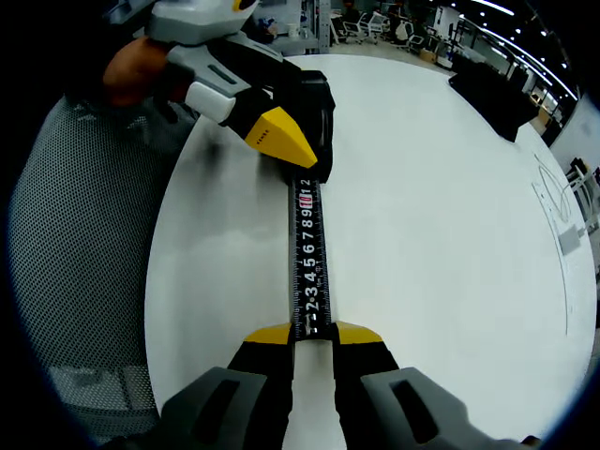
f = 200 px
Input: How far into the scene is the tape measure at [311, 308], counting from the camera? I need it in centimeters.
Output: 11.8
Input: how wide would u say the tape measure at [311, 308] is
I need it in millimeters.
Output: 24
